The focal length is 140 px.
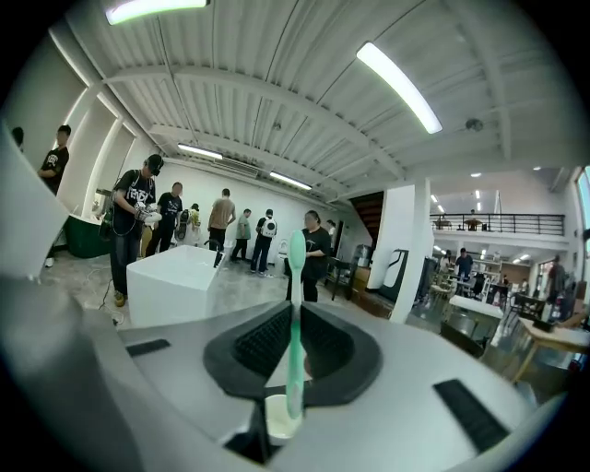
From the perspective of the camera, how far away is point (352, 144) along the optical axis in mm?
1825

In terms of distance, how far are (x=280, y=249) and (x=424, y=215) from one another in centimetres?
343.9

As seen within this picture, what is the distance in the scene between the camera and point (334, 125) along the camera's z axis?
145.0cm

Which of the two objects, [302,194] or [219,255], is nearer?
[219,255]

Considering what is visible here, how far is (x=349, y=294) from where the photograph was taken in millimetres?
2593

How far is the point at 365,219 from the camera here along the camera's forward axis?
352.0 centimetres

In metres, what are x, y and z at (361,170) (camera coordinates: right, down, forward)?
(1.281, -1.240, 2.408)

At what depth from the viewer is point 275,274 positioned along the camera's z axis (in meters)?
3.371

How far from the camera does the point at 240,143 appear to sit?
2.438 m

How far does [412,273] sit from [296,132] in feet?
9.105

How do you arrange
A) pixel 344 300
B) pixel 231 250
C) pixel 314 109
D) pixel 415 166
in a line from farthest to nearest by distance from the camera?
pixel 231 250 → pixel 344 300 → pixel 415 166 → pixel 314 109

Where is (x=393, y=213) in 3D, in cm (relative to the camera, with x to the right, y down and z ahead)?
(189.4, -40.1, 236.7)

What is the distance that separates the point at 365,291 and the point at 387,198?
1.871 meters

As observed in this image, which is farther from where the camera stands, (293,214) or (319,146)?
(293,214)

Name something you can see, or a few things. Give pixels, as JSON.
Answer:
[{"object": "white cup", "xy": [279, 416]}, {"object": "mint-green toothbrush", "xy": [296, 303]}]

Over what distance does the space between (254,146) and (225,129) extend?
2.128 feet

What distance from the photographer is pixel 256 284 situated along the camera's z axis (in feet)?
8.130

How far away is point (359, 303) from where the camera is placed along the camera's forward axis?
231.0cm
